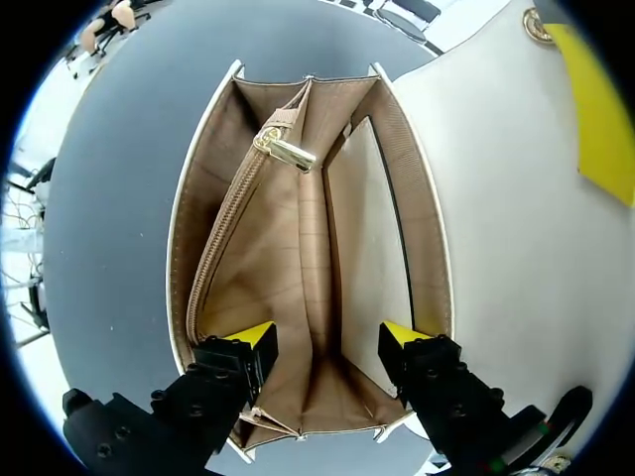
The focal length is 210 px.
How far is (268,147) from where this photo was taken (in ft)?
0.200

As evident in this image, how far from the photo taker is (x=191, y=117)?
0.143 m

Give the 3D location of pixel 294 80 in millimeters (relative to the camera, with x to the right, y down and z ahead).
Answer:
(-40, -191, 185)

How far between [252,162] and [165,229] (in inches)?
5.39

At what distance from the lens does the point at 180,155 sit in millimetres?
141

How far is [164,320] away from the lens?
13.2 cm

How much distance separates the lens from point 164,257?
13.6 cm

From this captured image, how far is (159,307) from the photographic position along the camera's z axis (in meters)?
0.131

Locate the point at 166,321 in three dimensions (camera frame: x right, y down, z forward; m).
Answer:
(-0.142, 0.066, 0.133)

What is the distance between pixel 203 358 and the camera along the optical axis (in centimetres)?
6.2

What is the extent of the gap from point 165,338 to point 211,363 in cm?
12.7

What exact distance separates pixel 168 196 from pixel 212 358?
148 millimetres

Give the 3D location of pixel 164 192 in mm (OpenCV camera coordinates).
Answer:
(-143, -46, 136)

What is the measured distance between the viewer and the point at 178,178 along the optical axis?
14.1cm

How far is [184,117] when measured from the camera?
14.0cm

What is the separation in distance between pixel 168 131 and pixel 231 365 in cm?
20.7
